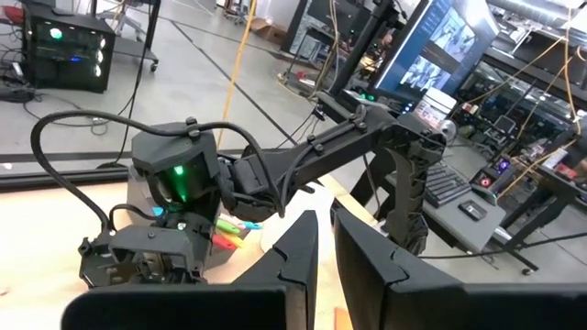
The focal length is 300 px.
Could you estimate how far the spot at pixel x=312, y=20 is from the camera? In feet, please. Digits only.
Answer:
16.1
Which sits closer to the camera, the spot at pixel x=495, y=91 or the spot at pixel x=115, y=143, in this frame?
Answer:
spot at pixel x=115, y=143
How far is the spot at pixel x=153, y=116 from where the picture was taken? In feet, please. Digits only.
Answer:
8.0
